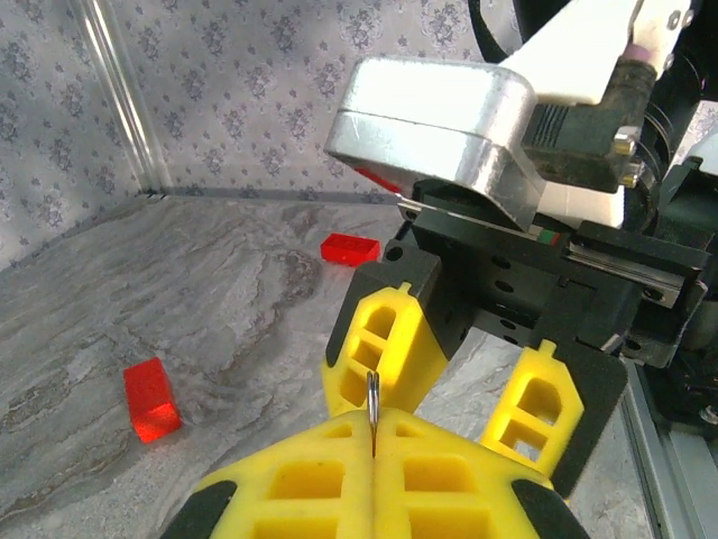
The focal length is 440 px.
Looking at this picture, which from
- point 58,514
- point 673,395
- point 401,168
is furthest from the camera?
point 673,395

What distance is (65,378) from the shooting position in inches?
15.80

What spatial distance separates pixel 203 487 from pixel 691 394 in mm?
374

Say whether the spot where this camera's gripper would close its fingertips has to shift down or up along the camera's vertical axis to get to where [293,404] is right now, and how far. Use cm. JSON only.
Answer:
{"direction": "down", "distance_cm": 7.4}

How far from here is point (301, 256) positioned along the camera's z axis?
0.55 meters

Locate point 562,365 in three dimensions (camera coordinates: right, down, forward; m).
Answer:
(0.052, 0.025, 0.114)

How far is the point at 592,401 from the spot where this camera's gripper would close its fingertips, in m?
0.06

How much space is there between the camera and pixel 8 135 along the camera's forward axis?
58.6 centimetres

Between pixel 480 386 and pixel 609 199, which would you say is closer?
pixel 609 199

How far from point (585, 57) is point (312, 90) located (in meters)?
0.65

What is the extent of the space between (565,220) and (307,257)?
1.421 ft

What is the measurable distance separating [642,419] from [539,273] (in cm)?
27.3

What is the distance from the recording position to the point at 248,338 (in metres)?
0.43

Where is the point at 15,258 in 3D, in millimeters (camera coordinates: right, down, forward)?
(-484, -16, 603)

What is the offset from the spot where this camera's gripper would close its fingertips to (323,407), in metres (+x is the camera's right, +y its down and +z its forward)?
(-0.034, 0.075, 0.262)

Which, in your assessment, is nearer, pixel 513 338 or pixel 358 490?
pixel 358 490

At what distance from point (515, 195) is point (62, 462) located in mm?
387

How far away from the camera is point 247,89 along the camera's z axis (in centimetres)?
69.5

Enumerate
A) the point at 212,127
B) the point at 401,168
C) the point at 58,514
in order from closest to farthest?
the point at 401,168 → the point at 58,514 → the point at 212,127

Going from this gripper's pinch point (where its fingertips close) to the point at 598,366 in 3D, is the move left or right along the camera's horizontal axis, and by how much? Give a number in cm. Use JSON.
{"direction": "right", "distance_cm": 5.8}

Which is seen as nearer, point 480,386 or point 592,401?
point 592,401

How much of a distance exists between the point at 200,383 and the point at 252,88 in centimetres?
49.5

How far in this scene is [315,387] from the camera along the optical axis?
0.37 m

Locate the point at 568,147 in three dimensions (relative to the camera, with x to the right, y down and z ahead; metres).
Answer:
(0.036, -0.022, 0.078)

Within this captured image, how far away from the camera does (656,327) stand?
131 millimetres

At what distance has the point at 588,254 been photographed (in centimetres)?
12.6

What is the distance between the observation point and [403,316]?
0.456 feet
